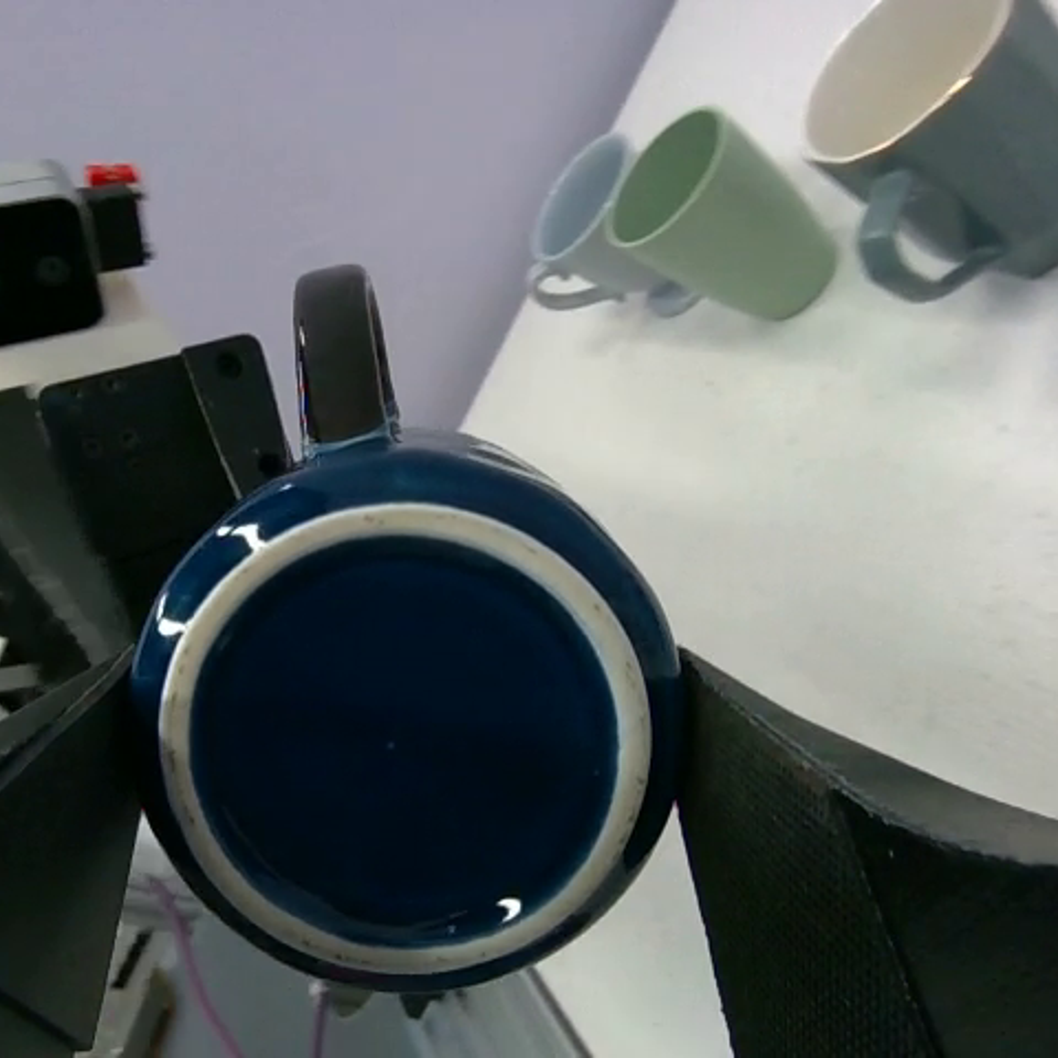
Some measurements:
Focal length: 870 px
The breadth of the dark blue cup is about 7.3 cm.
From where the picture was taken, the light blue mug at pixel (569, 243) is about 55.2 cm away.
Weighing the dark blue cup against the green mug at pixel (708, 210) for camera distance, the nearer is the dark blue cup.
